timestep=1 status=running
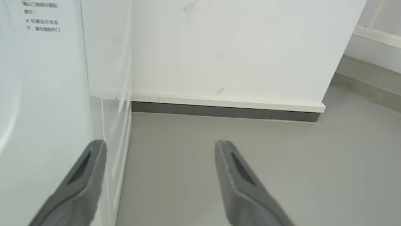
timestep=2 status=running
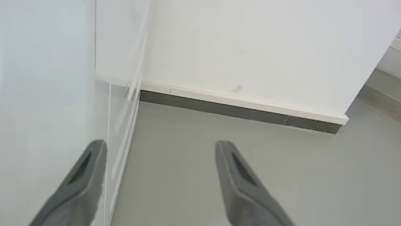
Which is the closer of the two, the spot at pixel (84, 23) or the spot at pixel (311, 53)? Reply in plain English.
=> Going with the spot at pixel (84, 23).
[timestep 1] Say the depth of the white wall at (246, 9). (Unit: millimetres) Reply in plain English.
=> Roughly 846 millimeters.
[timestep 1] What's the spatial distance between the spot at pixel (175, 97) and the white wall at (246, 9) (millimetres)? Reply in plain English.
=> Approximately 357 millimeters.
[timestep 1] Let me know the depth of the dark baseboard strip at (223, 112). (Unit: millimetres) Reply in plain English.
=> 1027 millimeters from the camera.
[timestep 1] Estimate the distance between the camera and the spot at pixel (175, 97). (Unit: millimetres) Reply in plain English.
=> Maybe 980 millimeters.
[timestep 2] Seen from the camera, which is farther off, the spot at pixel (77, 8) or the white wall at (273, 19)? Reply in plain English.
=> I think the white wall at (273, 19).
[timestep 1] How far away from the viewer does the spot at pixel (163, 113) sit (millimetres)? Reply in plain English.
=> Somewhere near 1015 millimeters.
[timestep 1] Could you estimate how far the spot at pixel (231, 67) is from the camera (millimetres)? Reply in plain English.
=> Maybe 940 millimeters.
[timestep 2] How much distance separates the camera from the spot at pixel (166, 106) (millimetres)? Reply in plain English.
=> It's roughly 936 millimeters from the lens.
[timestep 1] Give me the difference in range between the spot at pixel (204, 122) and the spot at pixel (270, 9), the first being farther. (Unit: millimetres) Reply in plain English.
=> Close to 142 millimeters.
